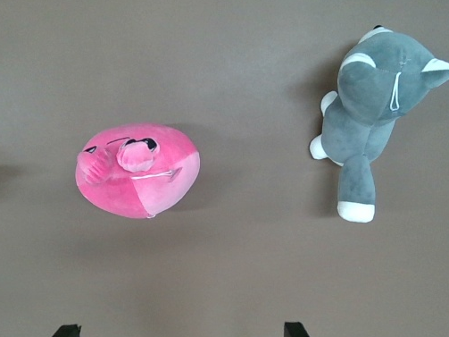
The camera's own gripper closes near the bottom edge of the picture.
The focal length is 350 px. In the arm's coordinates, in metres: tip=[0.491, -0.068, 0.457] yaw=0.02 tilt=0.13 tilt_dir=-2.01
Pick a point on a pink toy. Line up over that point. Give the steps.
Pink toy: pixel (137, 168)
Spot straight below the gripper: (211, 177)
Offset right in the image ~ -0.086 m
Offset up in the image ~ 0.042 m
Image right, in the arm's axes = (cos(yaw), sin(yaw)) = (cos(0.02), sin(0.02)) = (1.000, 0.020)
Image up, in the arm's axes = (-sin(yaw), cos(yaw)) = (-0.020, 1.000)
Move = offset right * image right + offset up * image up = -0.086 * (1.000, 0.020) + 0.042 * (-0.020, 1.000) = (-0.087, 0.040) m
Goal = tip + move = (0.491, -0.068) + (-0.087, 0.040) = (0.404, -0.028) m
Distance to move = sqrt((-0.087)**2 + 0.040**2) = 0.096 m
Lined up to begin with (within 0.02 m)? 0.096 >= 0.02, so no
